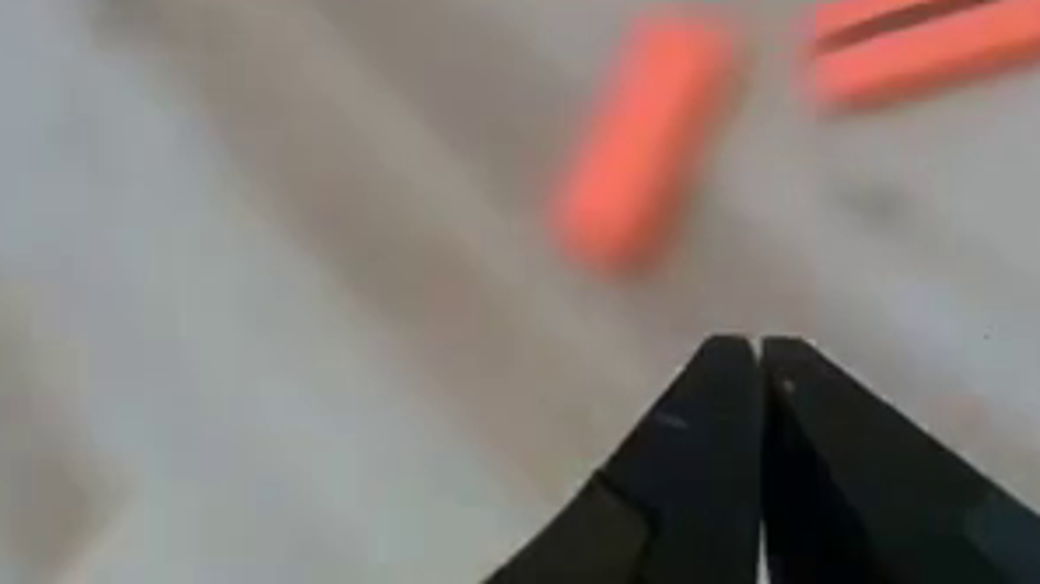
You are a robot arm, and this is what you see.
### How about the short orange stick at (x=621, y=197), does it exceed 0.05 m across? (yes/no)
No

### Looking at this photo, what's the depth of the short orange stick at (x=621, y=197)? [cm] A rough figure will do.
25 cm

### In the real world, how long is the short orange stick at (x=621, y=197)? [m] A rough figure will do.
0.06 m

